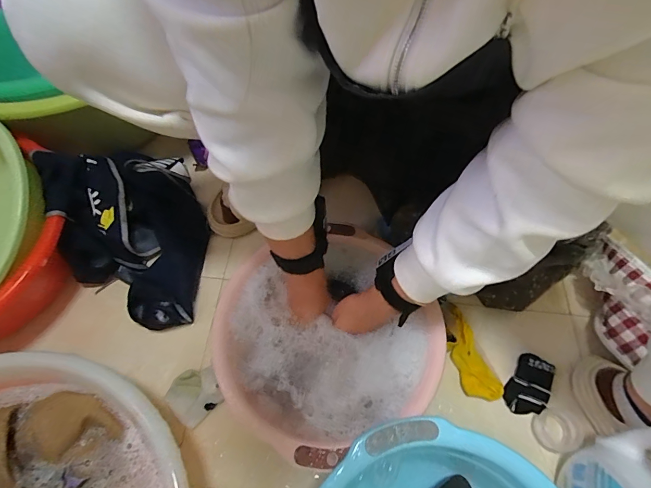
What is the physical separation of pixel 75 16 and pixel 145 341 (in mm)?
424

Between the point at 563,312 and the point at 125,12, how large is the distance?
27.91 inches

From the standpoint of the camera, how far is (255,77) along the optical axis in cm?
26.9

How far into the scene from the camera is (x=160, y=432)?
39.3 cm

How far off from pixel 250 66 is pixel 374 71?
88 mm

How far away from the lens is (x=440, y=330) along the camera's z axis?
0.480m

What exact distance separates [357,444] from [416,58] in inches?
15.13

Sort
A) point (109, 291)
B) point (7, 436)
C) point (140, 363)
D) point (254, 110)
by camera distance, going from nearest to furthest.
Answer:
point (254, 110)
point (7, 436)
point (140, 363)
point (109, 291)

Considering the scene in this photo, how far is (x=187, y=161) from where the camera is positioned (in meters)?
0.685

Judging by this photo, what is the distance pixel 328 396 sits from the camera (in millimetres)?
434

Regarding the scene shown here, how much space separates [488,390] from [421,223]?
1.037 ft

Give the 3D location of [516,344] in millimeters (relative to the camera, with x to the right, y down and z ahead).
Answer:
(304, 159, 582)

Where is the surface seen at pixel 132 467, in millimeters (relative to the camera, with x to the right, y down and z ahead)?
(-213, 248, 404)

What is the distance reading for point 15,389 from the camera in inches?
16.75

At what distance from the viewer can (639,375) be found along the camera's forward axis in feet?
1.371

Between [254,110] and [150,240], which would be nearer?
[254,110]

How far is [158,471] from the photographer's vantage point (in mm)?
404

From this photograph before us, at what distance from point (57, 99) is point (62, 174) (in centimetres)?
10.4

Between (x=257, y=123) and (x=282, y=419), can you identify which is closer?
(x=257, y=123)

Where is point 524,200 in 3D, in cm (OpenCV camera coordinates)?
(14.5, -3.2, 26.6)

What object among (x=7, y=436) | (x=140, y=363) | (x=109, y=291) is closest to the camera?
(x=7, y=436)

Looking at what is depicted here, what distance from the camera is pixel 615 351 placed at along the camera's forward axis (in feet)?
1.766
